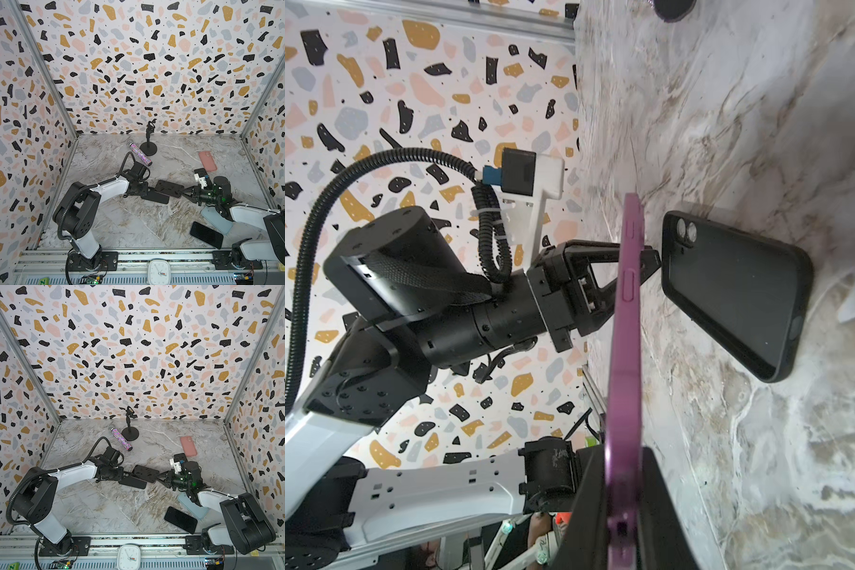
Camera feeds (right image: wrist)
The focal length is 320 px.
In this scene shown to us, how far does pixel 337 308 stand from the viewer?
748mm

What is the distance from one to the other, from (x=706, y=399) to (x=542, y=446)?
33.2cm

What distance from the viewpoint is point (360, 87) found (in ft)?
2.30

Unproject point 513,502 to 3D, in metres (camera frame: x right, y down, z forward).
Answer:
(-0.070, 0.273, 0.448)

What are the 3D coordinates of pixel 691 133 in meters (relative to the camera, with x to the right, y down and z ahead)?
(0.098, -0.114, 0.242)

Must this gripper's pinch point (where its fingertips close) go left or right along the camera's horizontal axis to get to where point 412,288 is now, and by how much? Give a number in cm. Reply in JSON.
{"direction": "left", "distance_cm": 11.9}

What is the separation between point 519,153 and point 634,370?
21.5 cm

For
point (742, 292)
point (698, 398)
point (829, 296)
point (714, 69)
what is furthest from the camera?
point (698, 398)

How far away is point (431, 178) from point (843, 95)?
752 millimetres

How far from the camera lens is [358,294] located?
0.25 meters

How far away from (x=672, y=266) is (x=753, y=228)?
4.31 inches

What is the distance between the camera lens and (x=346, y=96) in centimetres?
70.1

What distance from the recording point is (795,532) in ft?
0.52

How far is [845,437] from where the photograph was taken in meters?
0.13

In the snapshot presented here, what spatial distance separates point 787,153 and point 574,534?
179 millimetres

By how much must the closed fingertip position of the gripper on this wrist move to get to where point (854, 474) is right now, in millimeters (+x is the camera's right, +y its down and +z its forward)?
(111, 29, 29)

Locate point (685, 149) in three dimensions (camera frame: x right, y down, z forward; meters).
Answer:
(0.097, -0.107, 0.254)

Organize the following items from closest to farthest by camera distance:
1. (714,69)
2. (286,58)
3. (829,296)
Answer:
(829,296) → (714,69) → (286,58)

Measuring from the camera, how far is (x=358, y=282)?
242 mm

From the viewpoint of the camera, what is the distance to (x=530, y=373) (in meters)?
0.81

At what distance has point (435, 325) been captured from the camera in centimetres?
27.6

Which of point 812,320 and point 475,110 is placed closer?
point 812,320

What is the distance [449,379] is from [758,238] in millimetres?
751

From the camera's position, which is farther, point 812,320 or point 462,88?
point 462,88

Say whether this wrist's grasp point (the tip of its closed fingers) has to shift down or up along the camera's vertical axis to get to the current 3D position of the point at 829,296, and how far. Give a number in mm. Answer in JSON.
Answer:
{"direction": "up", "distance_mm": 45}

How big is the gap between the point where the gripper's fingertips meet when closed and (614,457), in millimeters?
35

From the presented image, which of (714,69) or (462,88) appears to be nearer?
(714,69)
